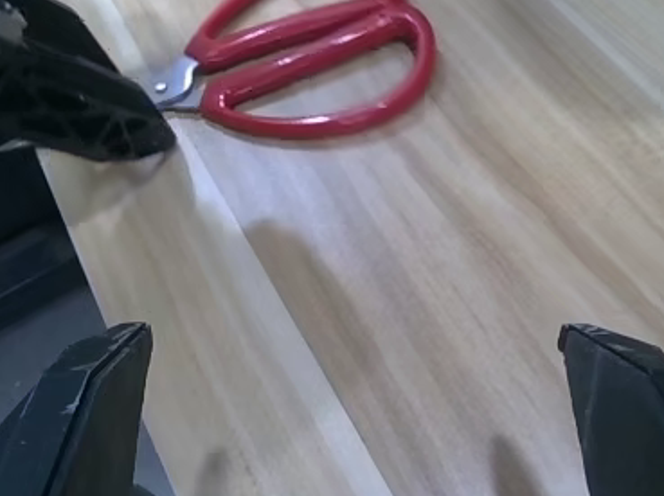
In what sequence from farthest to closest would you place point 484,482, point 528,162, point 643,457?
point 528,162 → point 484,482 → point 643,457

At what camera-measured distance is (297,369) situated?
20.1 centimetres

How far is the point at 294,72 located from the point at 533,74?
0.269ft

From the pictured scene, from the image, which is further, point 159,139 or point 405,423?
point 159,139

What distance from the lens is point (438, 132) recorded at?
238mm

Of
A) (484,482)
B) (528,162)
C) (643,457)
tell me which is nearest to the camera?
(643,457)

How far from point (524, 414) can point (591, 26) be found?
5.56 inches

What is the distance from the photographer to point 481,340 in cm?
19.7

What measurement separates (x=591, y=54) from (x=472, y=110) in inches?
1.74

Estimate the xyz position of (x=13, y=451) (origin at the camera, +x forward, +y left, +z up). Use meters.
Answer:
(0.084, 0.039, -0.025)

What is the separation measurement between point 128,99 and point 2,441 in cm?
16.7

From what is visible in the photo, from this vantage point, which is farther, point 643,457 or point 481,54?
point 481,54

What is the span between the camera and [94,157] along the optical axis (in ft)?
0.784

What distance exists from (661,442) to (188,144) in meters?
0.196

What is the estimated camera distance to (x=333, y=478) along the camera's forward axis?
0.183 metres

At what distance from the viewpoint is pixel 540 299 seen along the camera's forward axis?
20.1 centimetres

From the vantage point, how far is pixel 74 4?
0.305 meters

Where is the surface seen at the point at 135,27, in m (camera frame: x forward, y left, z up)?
(0.290, 0.079, 0.088)

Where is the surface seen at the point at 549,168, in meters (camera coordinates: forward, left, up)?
(0.224, -0.067, 0.024)

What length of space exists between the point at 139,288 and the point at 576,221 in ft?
0.442

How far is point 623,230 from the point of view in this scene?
0.683 feet

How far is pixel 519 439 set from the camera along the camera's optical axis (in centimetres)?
18.1

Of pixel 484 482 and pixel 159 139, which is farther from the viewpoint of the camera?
pixel 159 139
